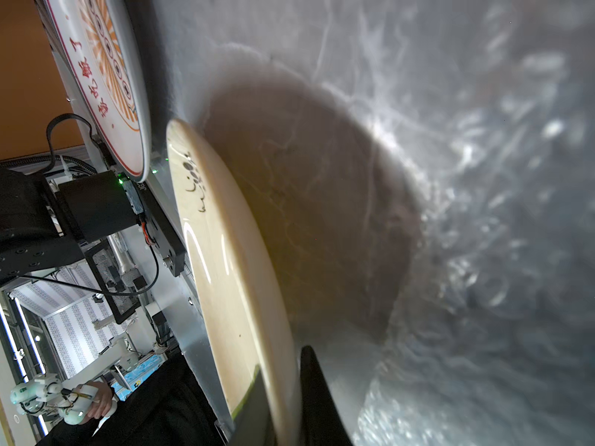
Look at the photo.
How far off is the surface at (x=147, y=226) from whoever took this picture? (Unit: centimeters)
about 28.7 centimeters
Could you estimate how far the surface at (x=362, y=187) is from the camera? (Unit: centimeters)
about 7.5 centimeters
Distance of the surface at (x=292, y=306) from the lens? (Unit: centimeters)
about 13.4 centimeters
How far is the surface at (x=365, y=261) from me, looking through this camera? (Unit: centimeters)
about 8.5 centimeters
what is distance between the surface at (x=147, y=226) and the surface at (x=494, y=393)
(Unit: centimeters)
about 31.8 centimeters
Checking: how far is the surface at (x=494, y=393) from my camera right now? (Unit: centimeters)
about 7.0 centimeters
